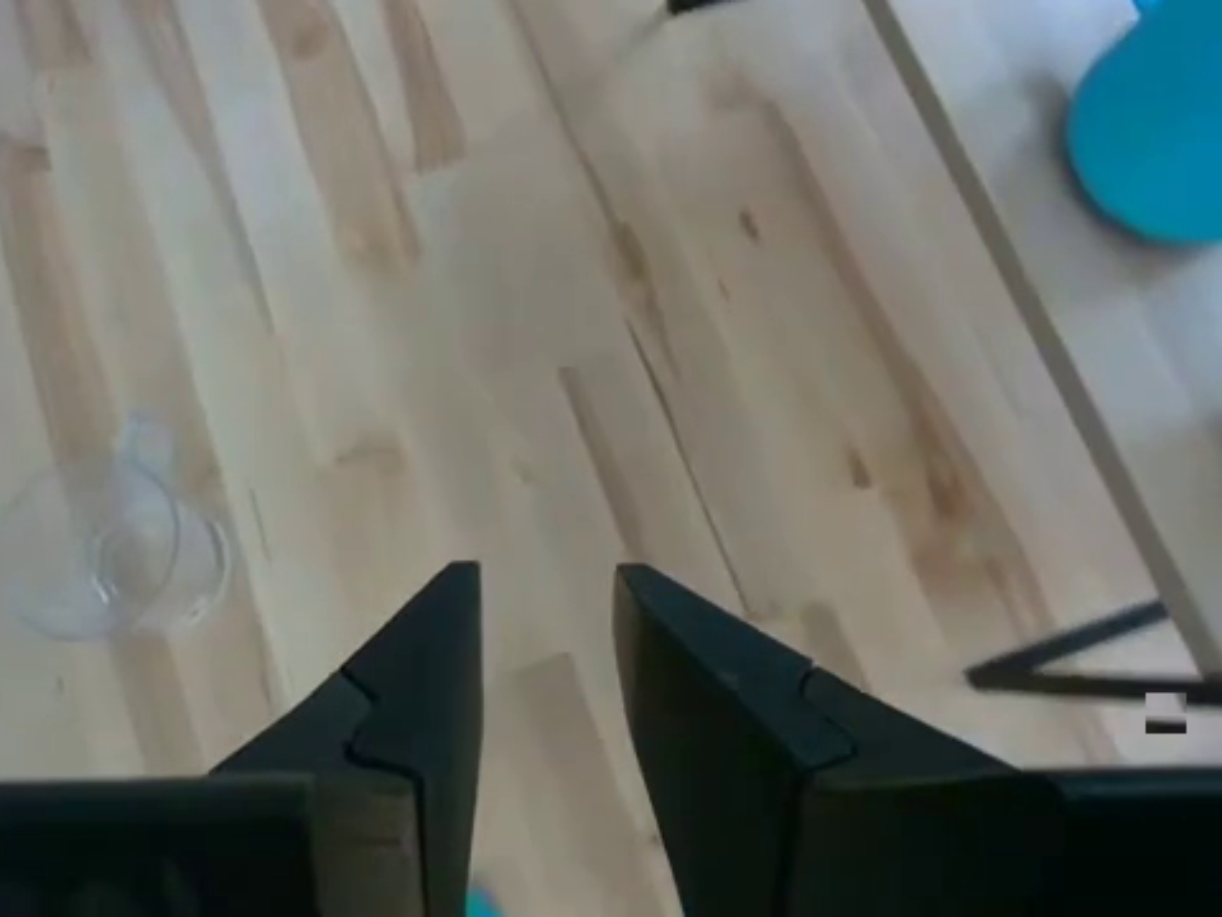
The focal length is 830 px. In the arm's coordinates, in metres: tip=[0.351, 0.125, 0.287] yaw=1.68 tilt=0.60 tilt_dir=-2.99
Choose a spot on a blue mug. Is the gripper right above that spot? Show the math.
Blue mug: at (1187, 126)
Where the gripper would land: (526, 642)
Error right in the picture: about 0.195 m
Error up in the picture: about 0.148 m
Picture right, in the arm's axes = (cos(yaw), sin(yaw)) = (cos(1.68), sin(1.68)) = (-0.109, 0.994)
Picture up, in the arm's axes = (-sin(yaw), cos(yaw)) = (-0.994, -0.109)
Move = error right * picture right + error up * picture up = 0.195 * (-0.109, 0.994) + 0.148 * (-0.994, -0.109) = (-0.168, 0.178) m
Target = tip + move = (0.351, 0.125) + (-0.168, 0.178) = (0.183, 0.303) m
Distance to move = sqrt((-0.168)^2 + 0.178^2) = 0.245 m
Lined up (within 0.02 m)? 0.245 >= 0.02, so no
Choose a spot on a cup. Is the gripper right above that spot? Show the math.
Cup: at (113, 561)
Where the gripper would land: (526, 642)
Error right in the picture: about -0.202 m
Error up in the picture: about 0.037 m
Picture right, in the arm's axes = (cos(yaw), sin(yaw)) = (cos(1.68), sin(1.68)) = (-0.109, 0.994)
Picture up, in the arm's axes = (-sin(yaw), cos(yaw)) = (-0.994, -0.109)
Move = error right * picture right + error up * picture up = -0.202 * (-0.109, 0.994) + 0.037 * (-0.994, -0.109) = (-0.015, -0.205) m
Target = tip + move = (0.351, 0.125) + (-0.015, -0.205) = (0.336, -0.080) m
Distance to move = sqrt((-0.015)^2 + (-0.205)^2) = 0.206 m
Lined up (within 0.02 m)? 0.206 >= 0.02, so no
